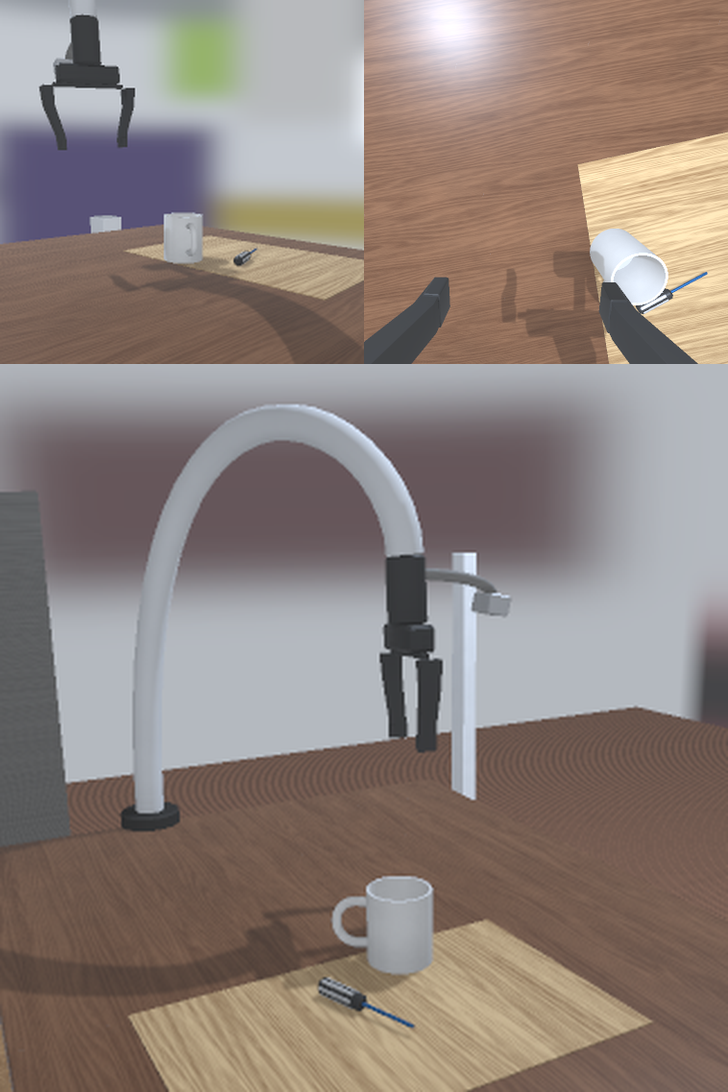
distance between the screwdriver @ (664, 297) and the mug @ (634, 272):
7.4 cm.
camera range to the screwdriver @ (664, 297):
39.0 cm.
pixel (403, 56) to pixel (705, 8) straight line:
37.0 cm.
closer to viewer the mug @ (634, 272) vs pixel (422, 76):
Pixel (422, 76).
range delta pixel (663, 307) minus pixel (403, 56):
11.4 cm.
pixel (439, 191) depth estimate:
33.2 cm.
real distance pixel (663, 307) to pixel (378, 261):
43.7 cm.
direct distance pixel (422, 76)–pixel (439, 191):
14.5 cm.
